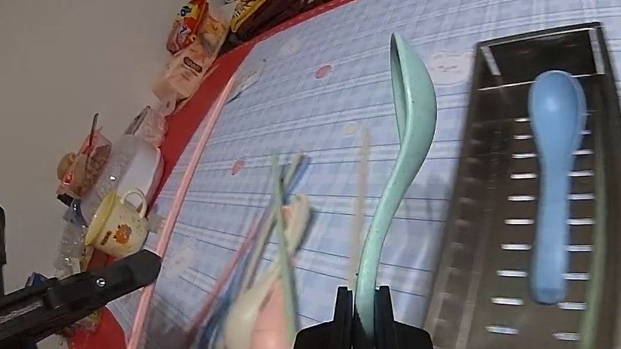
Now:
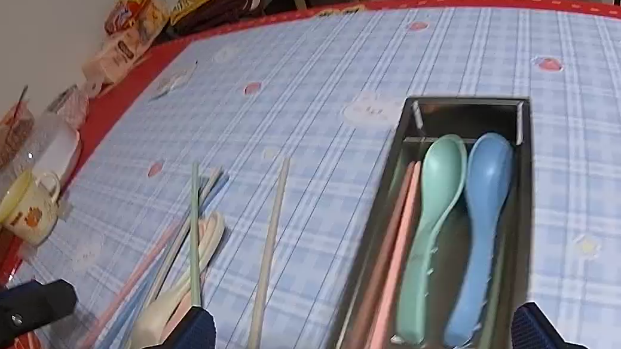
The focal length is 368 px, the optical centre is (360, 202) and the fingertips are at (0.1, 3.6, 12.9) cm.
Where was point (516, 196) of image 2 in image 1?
[604, 128]
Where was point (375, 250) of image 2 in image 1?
[464, 207]
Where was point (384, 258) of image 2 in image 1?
[476, 214]
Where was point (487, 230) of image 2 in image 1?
[560, 169]
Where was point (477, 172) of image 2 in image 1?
[540, 111]
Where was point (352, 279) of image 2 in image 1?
[444, 241]
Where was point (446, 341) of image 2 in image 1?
[540, 297]
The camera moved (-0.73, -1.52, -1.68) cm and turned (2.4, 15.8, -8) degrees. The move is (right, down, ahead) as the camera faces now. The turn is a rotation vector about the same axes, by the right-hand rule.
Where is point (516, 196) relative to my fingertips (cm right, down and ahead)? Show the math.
Same point in image 1: (604, 128)
Lens distortion: too large to triangulate
Depth ≈ 23.2 cm
Right of the camera ≈ 10.4 cm
Down from the camera ≈ -0.4 cm
Offset = (right, down, depth) - fingertips = (10.4, -0.4, 23.2) - (0.1, 3.6, 12.9) = (10.3, -4.0, 10.3) cm
Between the fingers? no
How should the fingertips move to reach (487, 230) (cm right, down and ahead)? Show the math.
Same point in image 1: (560, 169)
Lens distortion: too large to triangulate
Depth ≈ 21.9 cm
Right of the camera ≈ 7.9 cm
Down from the camera ≈ 1.8 cm
Offset = (right, down, depth) - fingertips = (7.9, 1.8, 21.9) - (0.1, 3.6, 12.9) = (7.8, -1.8, 9.0) cm
Between the fingers? no
